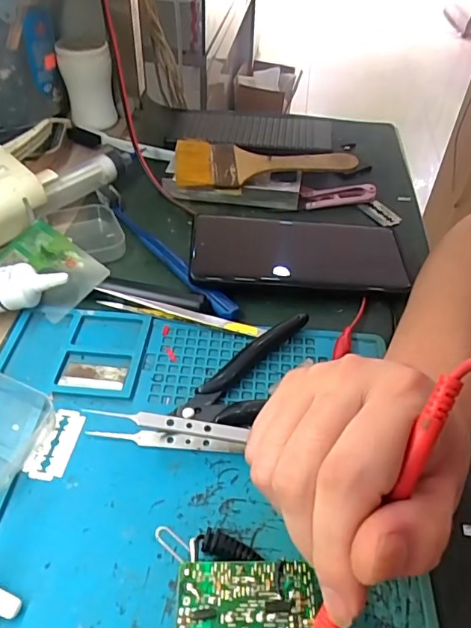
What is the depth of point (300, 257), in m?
0.378
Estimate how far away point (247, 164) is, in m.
0.446
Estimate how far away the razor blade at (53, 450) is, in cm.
27.5
